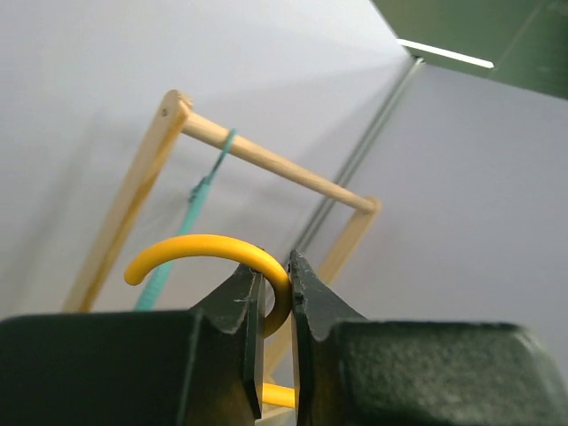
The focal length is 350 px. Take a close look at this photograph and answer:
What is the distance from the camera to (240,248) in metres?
0.113

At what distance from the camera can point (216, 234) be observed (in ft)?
2.571

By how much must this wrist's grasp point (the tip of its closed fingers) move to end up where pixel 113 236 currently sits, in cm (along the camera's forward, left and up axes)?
(27.3, 20.9, -0.6)

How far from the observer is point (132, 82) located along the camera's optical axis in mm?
516

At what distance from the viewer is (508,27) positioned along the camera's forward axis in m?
1.986

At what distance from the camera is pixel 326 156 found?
878 millimetres

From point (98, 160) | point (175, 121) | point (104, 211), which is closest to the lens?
point (175, 121)

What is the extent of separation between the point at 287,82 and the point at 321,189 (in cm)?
23.3

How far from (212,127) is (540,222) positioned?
24.59 inches

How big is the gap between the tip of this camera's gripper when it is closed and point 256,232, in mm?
721

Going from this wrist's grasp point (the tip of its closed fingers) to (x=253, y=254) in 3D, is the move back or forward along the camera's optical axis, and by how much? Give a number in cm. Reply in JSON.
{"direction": "back", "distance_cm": 3.4}

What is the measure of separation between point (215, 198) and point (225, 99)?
204mm

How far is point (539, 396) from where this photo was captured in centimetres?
3.0

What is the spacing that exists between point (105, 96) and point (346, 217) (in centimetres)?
62.0

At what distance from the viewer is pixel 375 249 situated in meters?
0.852

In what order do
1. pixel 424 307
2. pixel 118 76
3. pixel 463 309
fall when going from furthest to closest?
pixel 424 307 → pixel 463 309 → pixel 118 76

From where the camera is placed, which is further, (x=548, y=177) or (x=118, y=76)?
(x=548, y=177)

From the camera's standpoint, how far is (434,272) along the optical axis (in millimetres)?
753

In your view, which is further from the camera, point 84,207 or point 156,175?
point 84,207

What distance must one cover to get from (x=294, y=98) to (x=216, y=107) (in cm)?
18.1

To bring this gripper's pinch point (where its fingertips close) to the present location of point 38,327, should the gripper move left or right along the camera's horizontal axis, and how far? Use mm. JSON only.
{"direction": "left", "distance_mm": 22}

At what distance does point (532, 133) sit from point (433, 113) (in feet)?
0.710

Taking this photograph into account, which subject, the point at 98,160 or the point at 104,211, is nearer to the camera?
the point at 98,160

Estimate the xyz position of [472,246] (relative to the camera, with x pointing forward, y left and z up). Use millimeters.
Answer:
(715, -390, -63)

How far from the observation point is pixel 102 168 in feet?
1.814

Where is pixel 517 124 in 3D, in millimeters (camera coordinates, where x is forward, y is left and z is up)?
(706, -480, 189)

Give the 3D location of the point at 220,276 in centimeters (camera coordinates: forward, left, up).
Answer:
(86.9, 16.3, -15.1)
